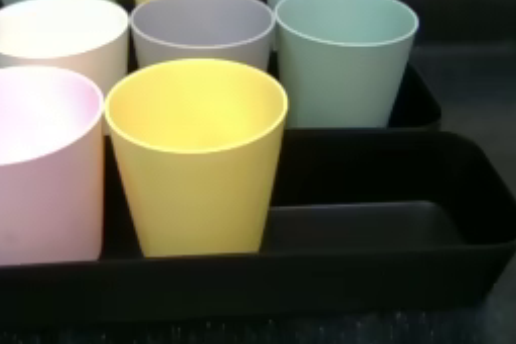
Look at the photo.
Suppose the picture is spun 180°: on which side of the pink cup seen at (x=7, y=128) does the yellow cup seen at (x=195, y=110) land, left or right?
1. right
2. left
2. left
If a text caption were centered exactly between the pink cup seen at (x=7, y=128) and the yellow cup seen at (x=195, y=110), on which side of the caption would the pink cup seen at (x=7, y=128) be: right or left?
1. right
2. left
2. left
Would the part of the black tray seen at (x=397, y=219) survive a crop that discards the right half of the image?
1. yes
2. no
2. no
